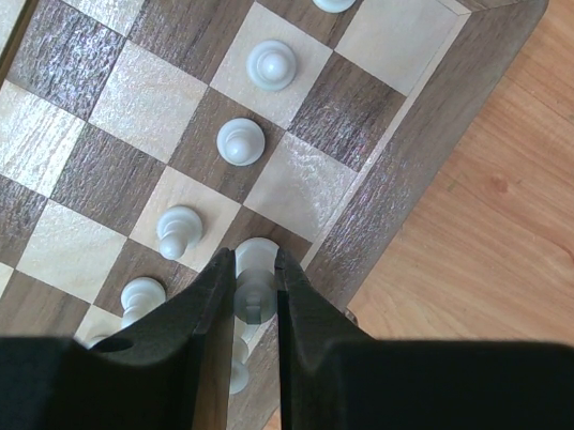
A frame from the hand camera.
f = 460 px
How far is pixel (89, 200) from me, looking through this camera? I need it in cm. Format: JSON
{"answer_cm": 15.8}
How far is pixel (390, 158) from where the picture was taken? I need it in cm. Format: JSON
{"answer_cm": 16.2}
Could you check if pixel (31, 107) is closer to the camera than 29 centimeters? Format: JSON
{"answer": true}
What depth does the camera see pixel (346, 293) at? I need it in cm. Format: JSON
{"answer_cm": 17.8}
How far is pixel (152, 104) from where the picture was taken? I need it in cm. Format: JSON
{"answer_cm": 15.0}
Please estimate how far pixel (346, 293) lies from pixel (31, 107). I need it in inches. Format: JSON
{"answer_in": 5.1}
